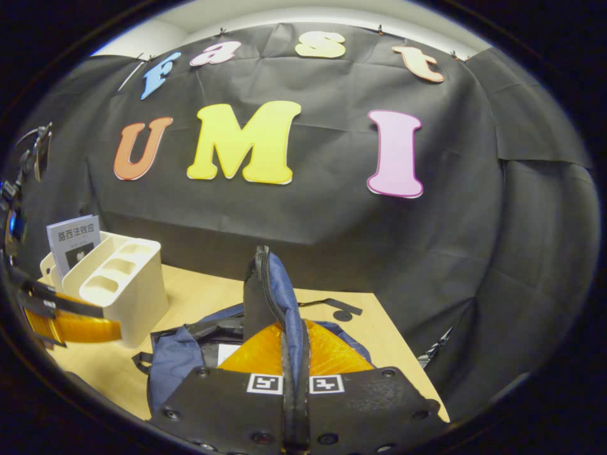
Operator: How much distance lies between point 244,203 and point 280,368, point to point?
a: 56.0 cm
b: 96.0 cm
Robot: a: 56.0 cm
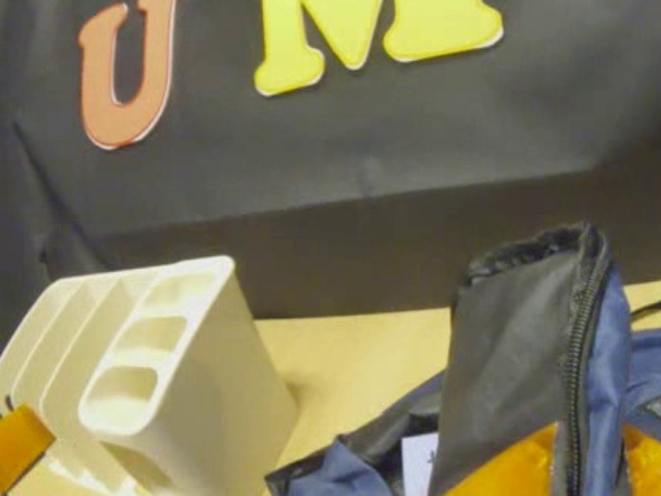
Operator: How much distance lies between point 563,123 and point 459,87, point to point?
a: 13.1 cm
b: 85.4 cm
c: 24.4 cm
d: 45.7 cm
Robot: a: 13.1 cm
